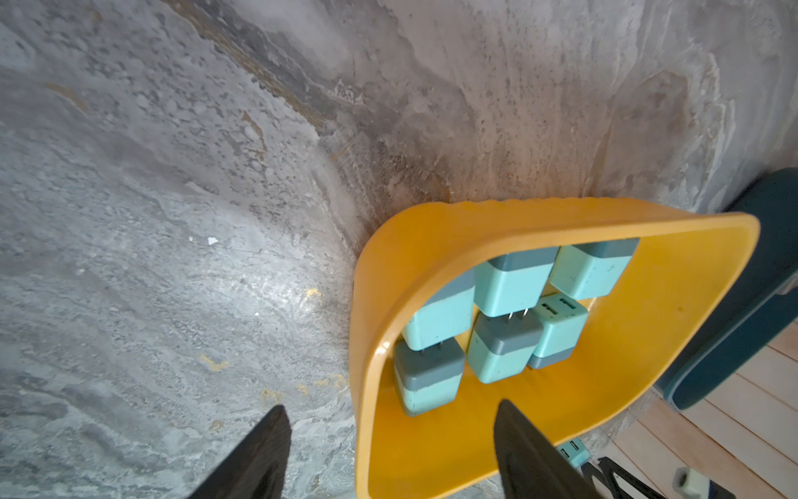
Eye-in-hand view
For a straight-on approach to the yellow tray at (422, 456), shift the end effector 0.7 inches right and 3.5 inches down.
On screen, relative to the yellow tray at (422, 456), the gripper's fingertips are higher.
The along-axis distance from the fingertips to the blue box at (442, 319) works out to 2.2 inches.
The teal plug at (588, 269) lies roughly 6.1 inches from the fingertips.
